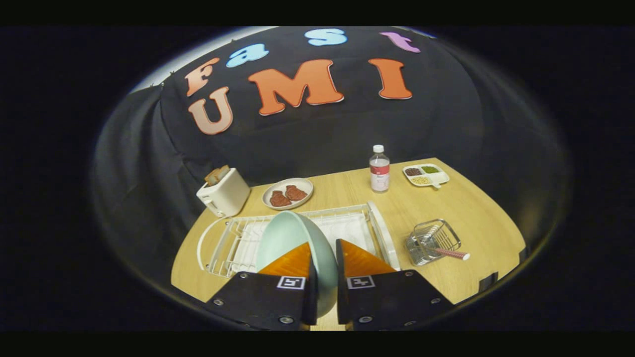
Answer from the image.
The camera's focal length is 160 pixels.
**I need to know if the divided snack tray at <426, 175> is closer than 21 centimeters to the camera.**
no

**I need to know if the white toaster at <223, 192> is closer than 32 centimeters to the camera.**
no

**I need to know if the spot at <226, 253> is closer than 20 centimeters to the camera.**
no

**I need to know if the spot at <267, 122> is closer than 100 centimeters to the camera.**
yes

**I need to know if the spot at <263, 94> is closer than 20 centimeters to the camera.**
no

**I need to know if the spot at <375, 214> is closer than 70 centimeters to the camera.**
yes

